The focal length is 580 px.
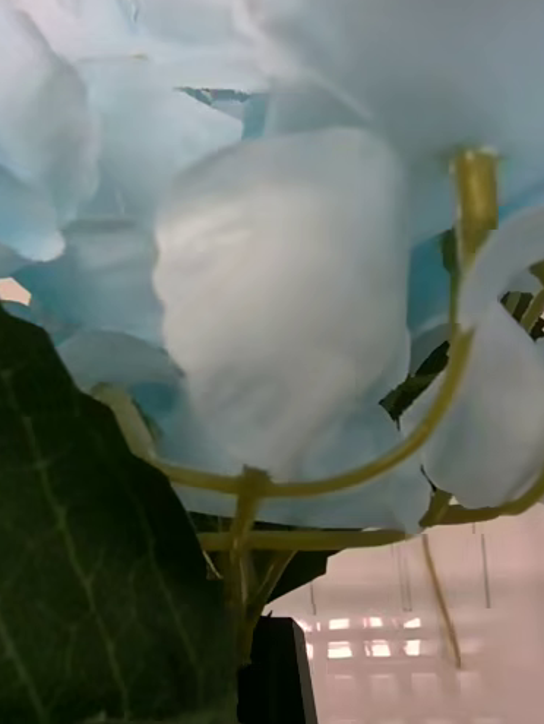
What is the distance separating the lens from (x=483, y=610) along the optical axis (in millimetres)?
365

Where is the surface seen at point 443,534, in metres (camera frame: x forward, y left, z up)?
(0.364, -0.106, -0.107)

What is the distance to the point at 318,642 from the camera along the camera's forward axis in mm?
375

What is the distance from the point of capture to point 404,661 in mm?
371

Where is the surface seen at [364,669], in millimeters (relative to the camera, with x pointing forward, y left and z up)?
(372, -59, -196)

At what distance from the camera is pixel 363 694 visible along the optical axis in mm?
374

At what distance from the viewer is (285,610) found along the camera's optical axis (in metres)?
0.376

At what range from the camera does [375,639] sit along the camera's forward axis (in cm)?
37.2

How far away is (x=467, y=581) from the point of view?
36.4 cm

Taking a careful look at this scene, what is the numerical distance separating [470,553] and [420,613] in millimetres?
49

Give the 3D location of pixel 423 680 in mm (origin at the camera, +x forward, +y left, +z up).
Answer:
(371, -95, -202)

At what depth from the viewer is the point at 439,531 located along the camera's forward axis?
365mm

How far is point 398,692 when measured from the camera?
1.222 feet
